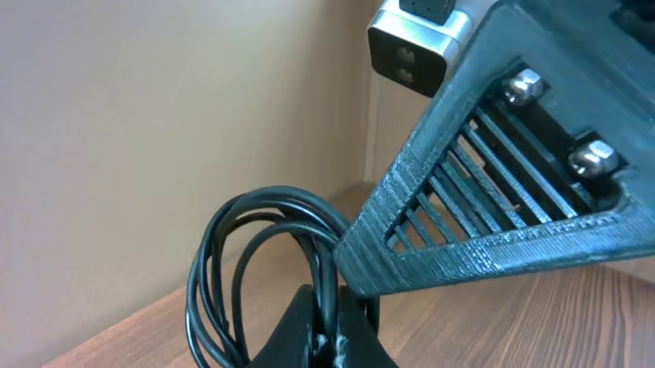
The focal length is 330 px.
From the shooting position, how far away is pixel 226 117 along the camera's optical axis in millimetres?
631

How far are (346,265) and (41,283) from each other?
0.590 m

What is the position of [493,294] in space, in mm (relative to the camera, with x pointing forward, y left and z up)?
(623, -314, -208)

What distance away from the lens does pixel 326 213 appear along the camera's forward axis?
10.4 cm

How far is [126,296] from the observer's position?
586mm

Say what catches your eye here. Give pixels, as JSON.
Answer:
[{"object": "coil", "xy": [239, 271]}]

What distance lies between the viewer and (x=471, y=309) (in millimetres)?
592

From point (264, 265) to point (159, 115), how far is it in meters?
0.359

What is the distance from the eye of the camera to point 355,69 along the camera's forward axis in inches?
34.16

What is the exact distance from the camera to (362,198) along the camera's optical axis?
96.1cm

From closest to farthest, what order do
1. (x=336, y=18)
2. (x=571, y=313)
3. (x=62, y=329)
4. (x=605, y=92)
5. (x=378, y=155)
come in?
(x=605, y=92), (x=62, y=329), (x=571, y=313), (x=336, y=18), (x=378, y=155)

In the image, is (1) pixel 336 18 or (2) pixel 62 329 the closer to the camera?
(2) pixel 62 329

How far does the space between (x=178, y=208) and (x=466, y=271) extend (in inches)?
24.31

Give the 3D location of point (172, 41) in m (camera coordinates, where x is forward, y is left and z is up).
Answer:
(0.516, 0.244, 0.225)

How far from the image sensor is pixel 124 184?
0.529 m

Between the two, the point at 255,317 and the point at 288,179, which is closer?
the point at 255,317

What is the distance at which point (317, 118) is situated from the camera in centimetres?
81.9

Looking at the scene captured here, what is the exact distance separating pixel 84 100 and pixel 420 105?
0.713 meters
